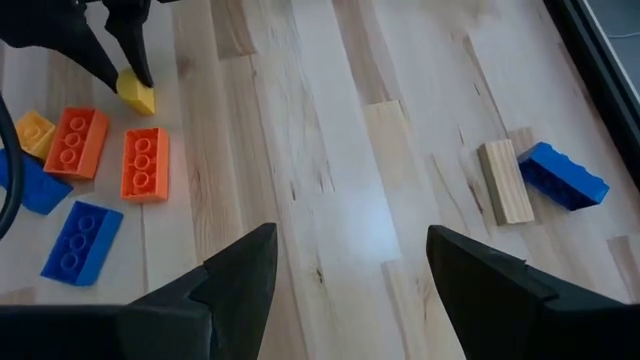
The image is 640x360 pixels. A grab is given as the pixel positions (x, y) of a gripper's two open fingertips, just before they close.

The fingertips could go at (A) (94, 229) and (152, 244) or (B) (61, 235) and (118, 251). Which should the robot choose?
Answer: B

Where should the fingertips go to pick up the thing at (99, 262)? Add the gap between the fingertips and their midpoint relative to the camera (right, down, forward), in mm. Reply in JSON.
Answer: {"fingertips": [[58, 230], [124, 251]], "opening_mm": 65, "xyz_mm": [-204, 51, 280]}

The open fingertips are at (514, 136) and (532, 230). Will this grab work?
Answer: Yes

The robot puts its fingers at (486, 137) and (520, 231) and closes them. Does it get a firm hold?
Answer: Yes

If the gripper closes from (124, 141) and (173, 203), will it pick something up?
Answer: Yes

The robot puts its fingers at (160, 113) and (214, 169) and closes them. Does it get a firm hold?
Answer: No

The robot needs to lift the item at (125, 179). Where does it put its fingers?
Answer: [[112, 164], [191, 155]]

